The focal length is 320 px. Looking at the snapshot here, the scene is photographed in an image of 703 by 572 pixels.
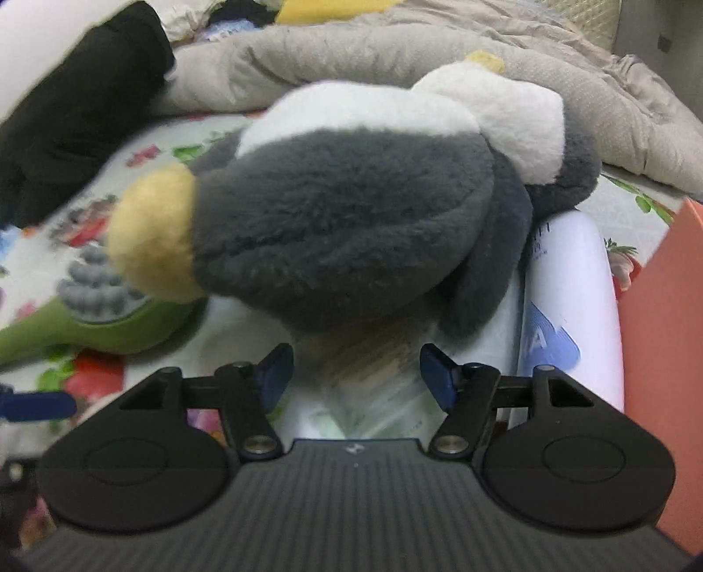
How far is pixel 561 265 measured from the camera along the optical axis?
160 millimetres

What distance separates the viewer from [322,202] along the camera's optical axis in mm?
106

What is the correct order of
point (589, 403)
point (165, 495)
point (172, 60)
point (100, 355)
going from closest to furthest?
point (165, 495) → point (589, 403) → point (100, 355) → point (172, 60)

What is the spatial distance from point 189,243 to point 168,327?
106mm

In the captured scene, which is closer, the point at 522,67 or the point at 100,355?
the point at 100,355

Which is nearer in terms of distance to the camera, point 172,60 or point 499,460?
point 499,460

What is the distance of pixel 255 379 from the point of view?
0.283 ft

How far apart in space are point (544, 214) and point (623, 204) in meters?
0.170

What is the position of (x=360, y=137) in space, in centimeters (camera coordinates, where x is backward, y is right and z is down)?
(-11.4, 0.1, -5.0)

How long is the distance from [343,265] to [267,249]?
0.026 meters

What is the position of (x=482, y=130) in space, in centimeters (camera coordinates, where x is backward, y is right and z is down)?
(-16.7, 7.3, -8.1)

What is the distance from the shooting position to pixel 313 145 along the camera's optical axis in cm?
11.1

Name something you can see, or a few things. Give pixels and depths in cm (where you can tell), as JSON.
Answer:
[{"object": "white bottle", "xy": [567, 308], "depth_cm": 14.0}, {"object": "orange box", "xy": [664, 352]}, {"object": "plush toy", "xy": [352, 211], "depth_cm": 10.9}]

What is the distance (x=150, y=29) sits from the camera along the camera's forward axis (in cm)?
29.7

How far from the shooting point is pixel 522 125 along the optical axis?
0.542 feet

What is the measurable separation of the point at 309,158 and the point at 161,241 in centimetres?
5.9

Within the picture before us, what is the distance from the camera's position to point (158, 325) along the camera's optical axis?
16.8 cm

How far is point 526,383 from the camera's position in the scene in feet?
0.272
